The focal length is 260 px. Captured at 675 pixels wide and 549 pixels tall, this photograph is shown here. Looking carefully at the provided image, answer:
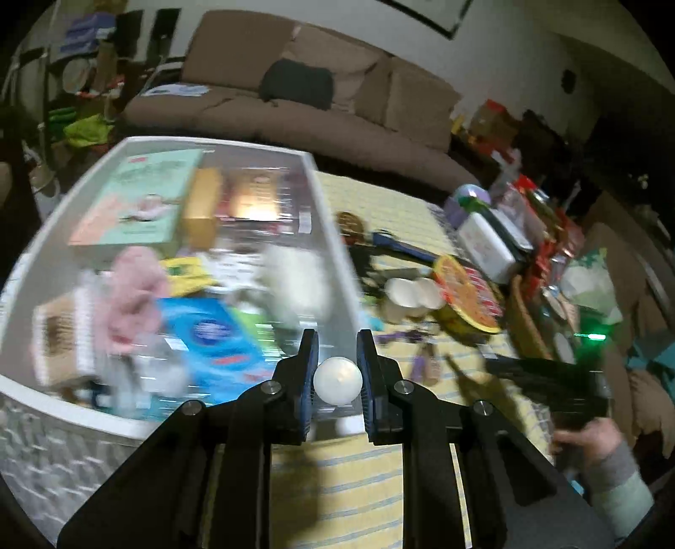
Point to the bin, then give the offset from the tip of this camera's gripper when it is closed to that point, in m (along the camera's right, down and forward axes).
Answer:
(328, 219), offset (-0.008, -0.094, 0.155)

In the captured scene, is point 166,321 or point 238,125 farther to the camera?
point 238,125

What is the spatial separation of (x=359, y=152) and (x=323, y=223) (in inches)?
34.98

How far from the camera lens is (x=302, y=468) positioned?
190 mm

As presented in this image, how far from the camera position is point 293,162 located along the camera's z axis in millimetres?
391

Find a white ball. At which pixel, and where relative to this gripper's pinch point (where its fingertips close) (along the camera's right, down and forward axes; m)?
(338,381), offset (0.001, 0.004, -0.044)

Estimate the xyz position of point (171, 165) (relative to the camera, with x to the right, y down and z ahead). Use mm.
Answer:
(-227, -148, 286)

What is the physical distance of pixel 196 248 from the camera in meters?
0.267

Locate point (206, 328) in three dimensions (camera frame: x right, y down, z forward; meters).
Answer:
(-0.101, 0.044, 0.182)

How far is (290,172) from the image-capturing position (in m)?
0.393

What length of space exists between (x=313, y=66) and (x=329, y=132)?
536 millimetres

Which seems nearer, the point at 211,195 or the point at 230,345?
the point at 230,345

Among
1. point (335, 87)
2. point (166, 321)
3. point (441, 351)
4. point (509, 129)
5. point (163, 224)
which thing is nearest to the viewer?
point (166, 321)

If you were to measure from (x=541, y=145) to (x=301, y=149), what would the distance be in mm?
2220

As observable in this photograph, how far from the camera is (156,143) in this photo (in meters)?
0.298

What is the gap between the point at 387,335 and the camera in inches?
13.11

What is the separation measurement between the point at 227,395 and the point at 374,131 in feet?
4.353

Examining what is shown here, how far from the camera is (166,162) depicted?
0.289 meters

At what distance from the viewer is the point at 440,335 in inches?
14.64
